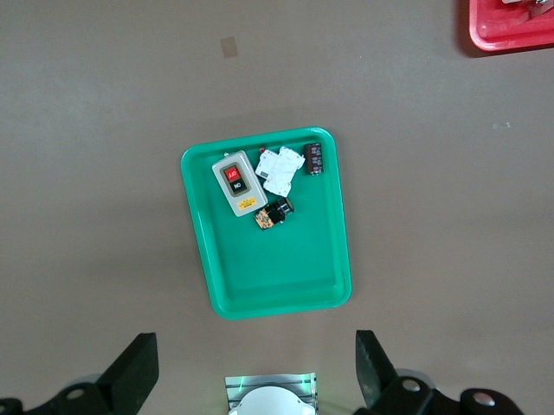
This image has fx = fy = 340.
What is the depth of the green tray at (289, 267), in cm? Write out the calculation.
True size ≈ 32.6 cm
Edges: (255, 136), (282, 312)
Size in the image = √((282 - 255)² + (312 - 136)²) = 178 px
Depth = focal length × true size / size in the image = 340 × 32.6 / 178 = 62.3 cm
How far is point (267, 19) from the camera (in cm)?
53.0
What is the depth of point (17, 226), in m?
0.629
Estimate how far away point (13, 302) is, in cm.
67.1
